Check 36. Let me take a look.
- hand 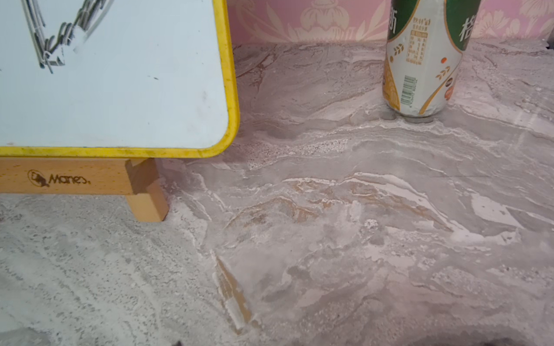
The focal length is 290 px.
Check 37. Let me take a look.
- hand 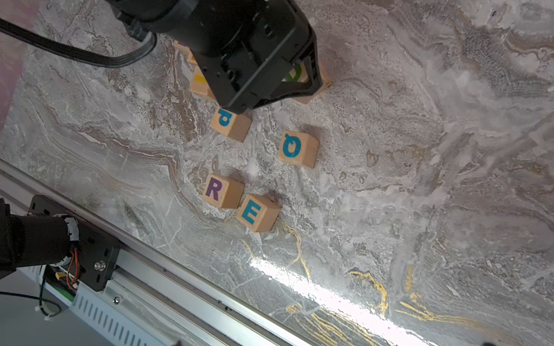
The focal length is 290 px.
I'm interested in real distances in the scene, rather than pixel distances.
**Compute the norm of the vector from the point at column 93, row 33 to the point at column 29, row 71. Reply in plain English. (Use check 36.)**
Somewhere around 4.8 cm.

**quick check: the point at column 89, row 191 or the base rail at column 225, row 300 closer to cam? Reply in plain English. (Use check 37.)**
The base rail at column 225, row 300 is nearer the lens.

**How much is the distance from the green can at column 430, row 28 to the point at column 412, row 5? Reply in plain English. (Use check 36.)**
That's roughly 1.9 cm.

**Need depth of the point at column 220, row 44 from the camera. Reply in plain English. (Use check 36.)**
It's 17.1 cm away.

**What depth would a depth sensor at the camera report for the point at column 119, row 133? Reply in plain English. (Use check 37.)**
Estimated at 47.5 cm.

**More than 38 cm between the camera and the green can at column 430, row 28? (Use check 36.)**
no

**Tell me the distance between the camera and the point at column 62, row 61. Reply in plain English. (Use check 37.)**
56.3 cm.

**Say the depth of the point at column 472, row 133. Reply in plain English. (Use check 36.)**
I'd estimate 24.0 cm.

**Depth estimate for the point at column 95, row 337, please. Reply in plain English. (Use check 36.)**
Looks like 18.5 cm.

